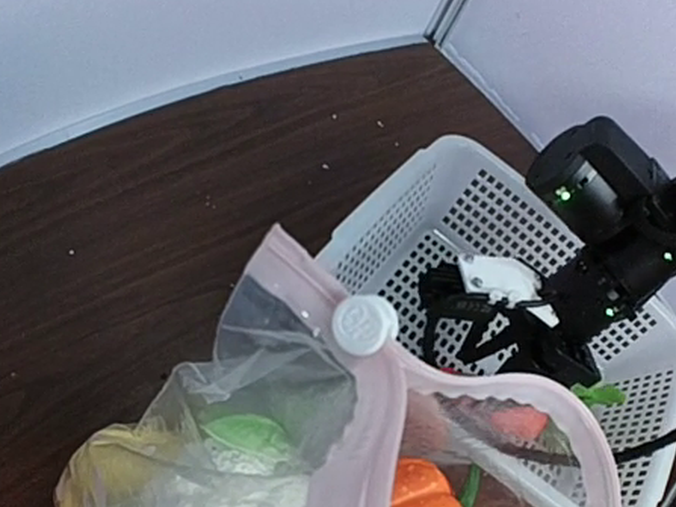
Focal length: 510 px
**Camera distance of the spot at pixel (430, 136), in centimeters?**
It's about 63.8 centimeters away.

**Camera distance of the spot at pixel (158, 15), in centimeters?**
It's about 48.0 centimeters away.

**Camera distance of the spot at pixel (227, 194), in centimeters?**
It's about 50.4 centimeters away.

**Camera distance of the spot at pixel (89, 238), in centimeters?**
It's about 43.7 centimeters away.

